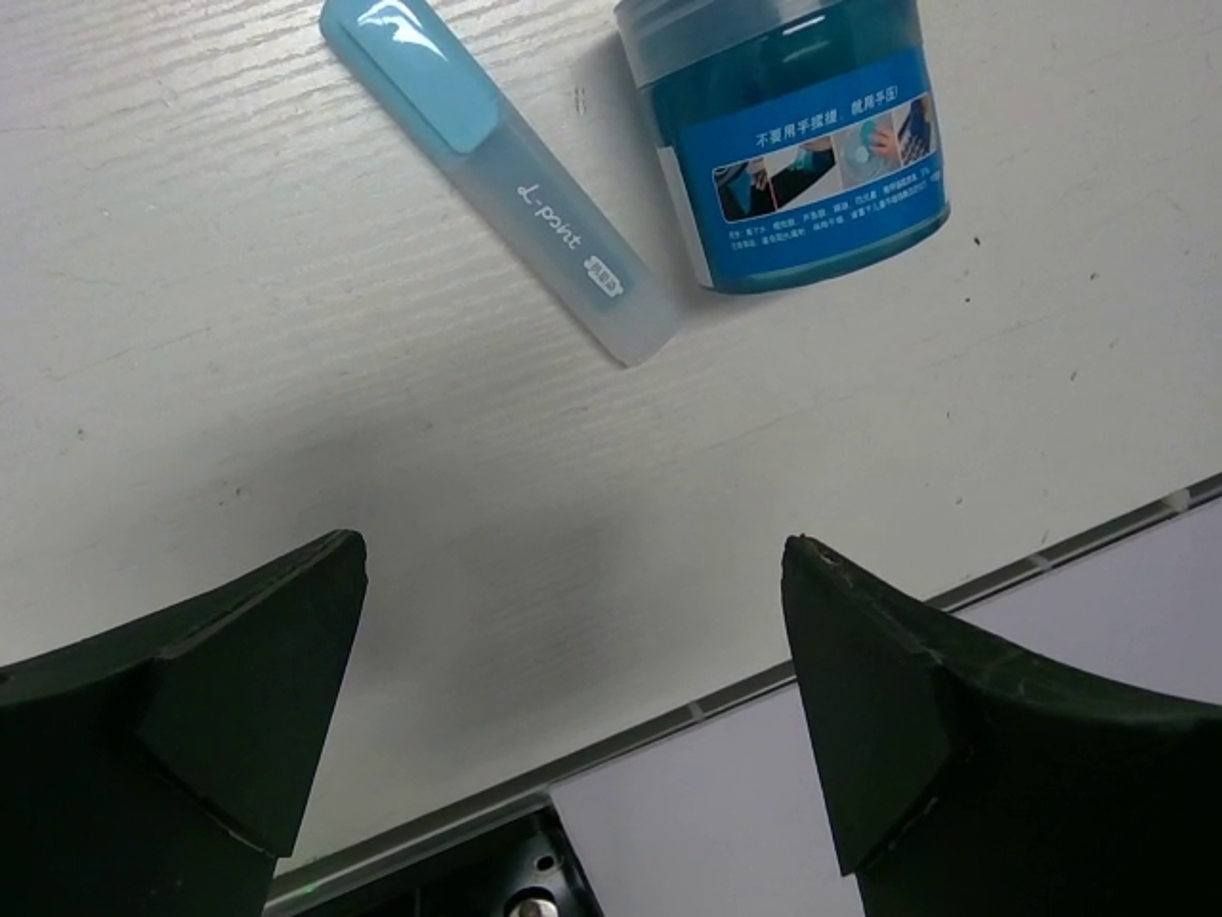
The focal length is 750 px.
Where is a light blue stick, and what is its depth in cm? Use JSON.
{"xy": [501, 176], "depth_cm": 18.8}
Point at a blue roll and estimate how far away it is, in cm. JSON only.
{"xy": [802, 134], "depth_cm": 15.5}
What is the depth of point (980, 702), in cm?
7.2
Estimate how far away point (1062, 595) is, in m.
0.299
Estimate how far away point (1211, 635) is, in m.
0.330
